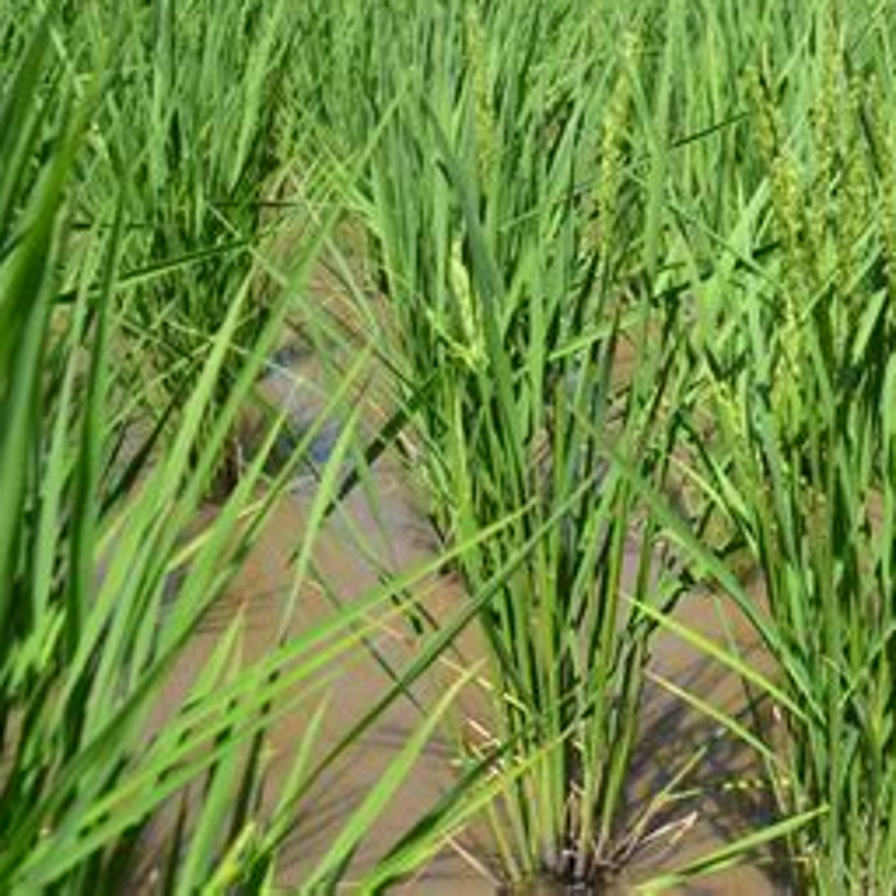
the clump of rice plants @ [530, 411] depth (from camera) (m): 2.3
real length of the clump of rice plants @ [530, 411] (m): 0.8
